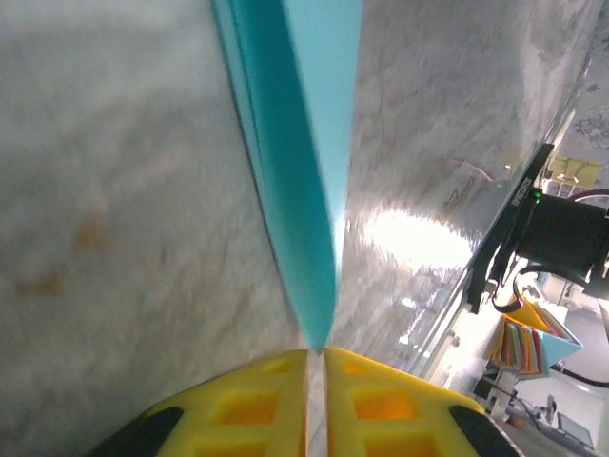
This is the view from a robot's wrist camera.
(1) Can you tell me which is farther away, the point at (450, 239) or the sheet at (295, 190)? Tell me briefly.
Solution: The point at (450, 239) is further away.
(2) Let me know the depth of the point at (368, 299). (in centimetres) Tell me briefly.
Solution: About 12.9 cm.
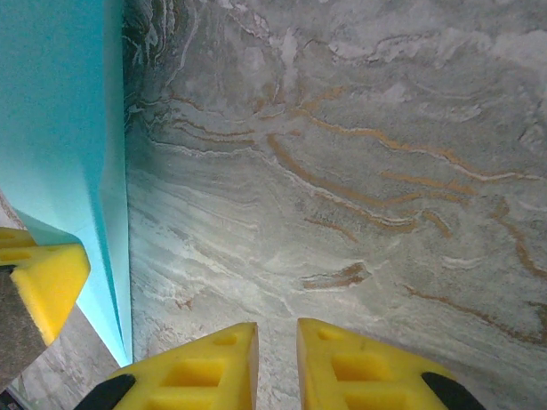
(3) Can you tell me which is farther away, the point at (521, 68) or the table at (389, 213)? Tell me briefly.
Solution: The table at (389, 213) is further away.
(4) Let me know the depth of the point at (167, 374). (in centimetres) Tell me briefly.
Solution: About 6.6 cm.
